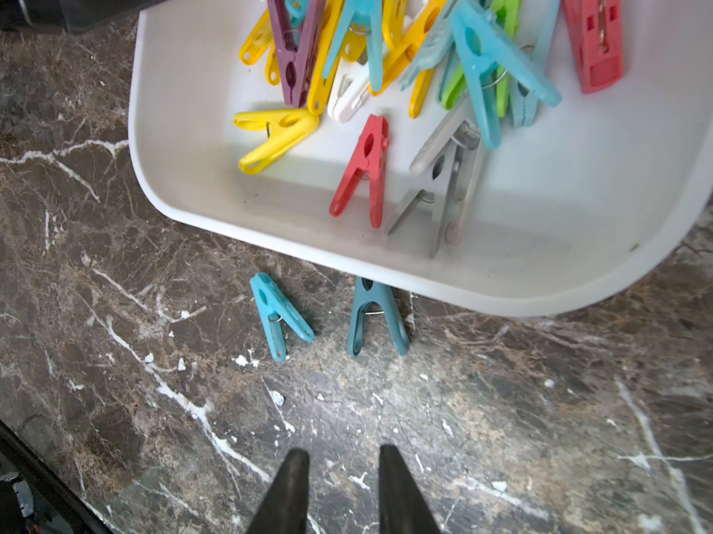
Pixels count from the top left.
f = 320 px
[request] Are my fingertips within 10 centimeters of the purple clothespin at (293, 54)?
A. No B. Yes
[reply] A
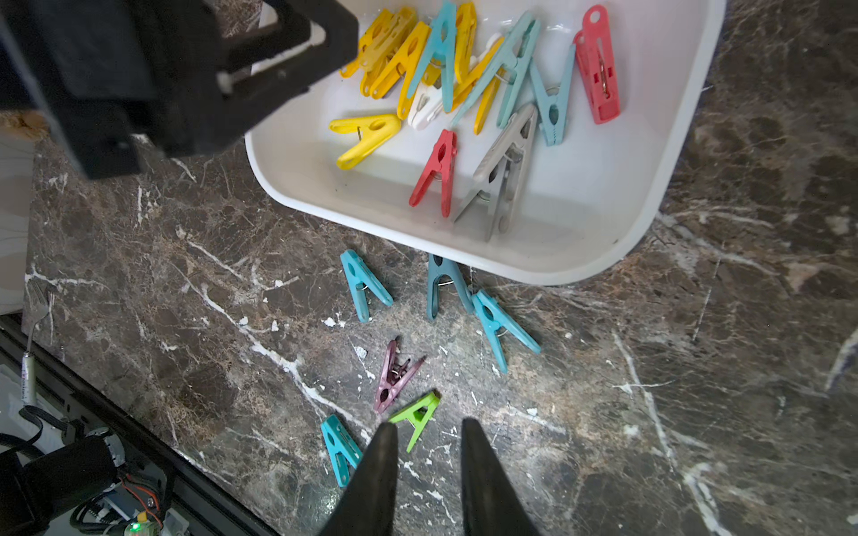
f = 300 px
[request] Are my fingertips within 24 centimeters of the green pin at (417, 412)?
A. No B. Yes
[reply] B
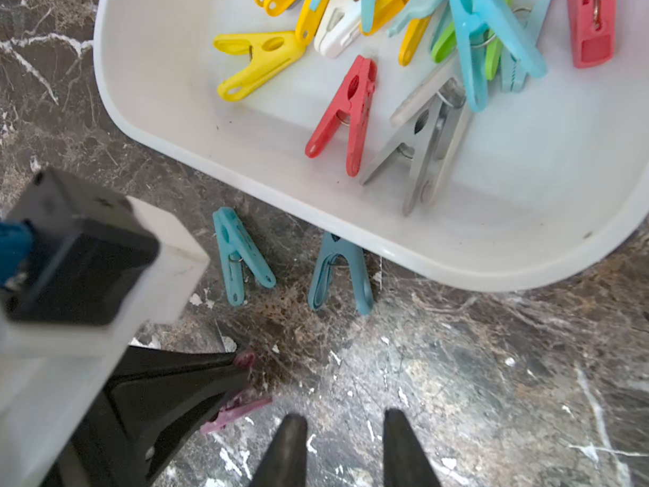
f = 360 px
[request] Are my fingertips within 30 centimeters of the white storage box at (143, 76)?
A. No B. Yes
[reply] B
